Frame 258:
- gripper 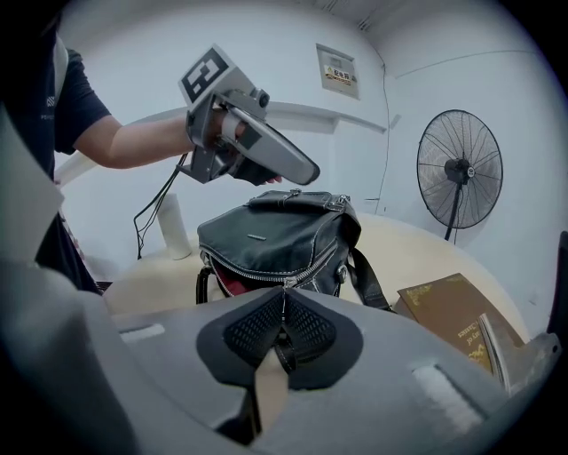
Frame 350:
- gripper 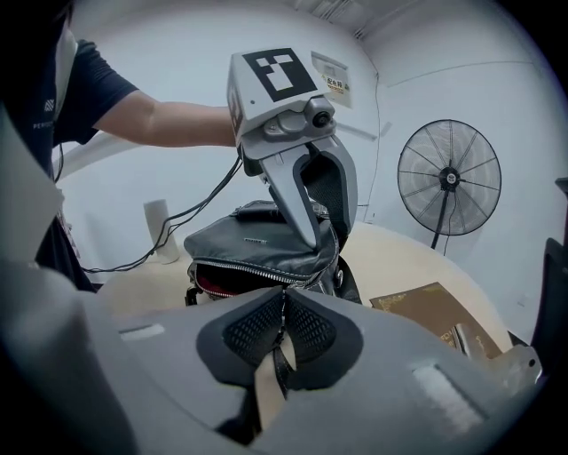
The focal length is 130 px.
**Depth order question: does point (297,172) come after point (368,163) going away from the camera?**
No

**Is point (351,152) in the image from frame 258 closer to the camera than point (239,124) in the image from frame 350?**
No

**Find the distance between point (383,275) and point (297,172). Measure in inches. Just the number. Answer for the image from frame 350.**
11.9

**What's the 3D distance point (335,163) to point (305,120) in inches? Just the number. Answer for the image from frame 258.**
18.0

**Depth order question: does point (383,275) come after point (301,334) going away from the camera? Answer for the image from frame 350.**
Yes

